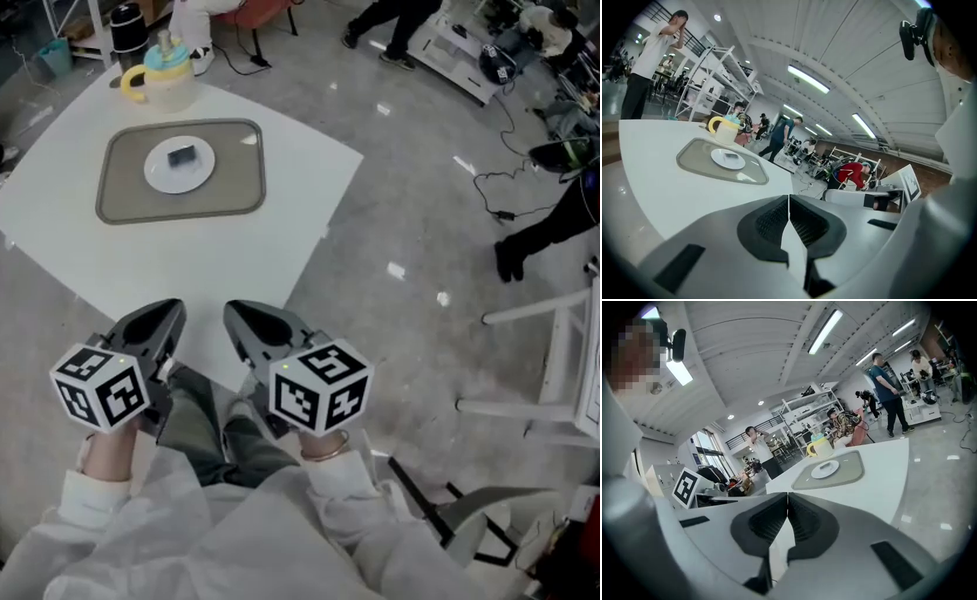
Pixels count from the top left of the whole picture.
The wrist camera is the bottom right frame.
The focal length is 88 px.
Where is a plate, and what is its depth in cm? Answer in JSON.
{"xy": [826, 470], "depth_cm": 40.3}
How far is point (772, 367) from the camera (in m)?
1.819
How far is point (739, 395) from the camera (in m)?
2.181
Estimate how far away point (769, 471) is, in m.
1.653
